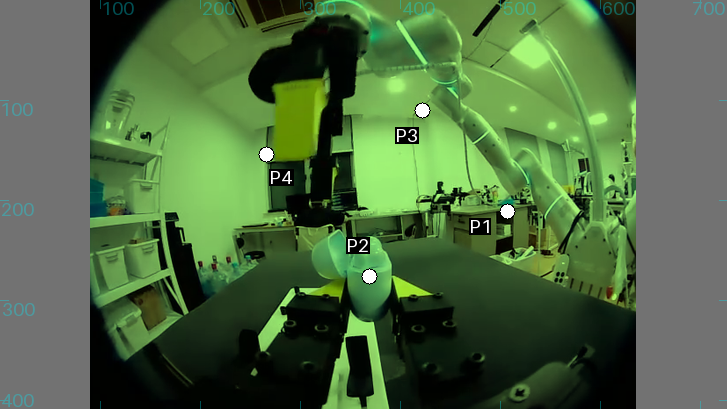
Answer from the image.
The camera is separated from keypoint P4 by two hundred ninety-three centimetres.
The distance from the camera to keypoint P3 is two hundred seventy-six centimetres.
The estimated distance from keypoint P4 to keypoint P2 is three hundred forty-seven centimetres.
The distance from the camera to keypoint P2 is eight centimetres.
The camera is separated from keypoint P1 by one hundred seventy-four centimetres.
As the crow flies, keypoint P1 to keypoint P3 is two hundred eleven centimetres.
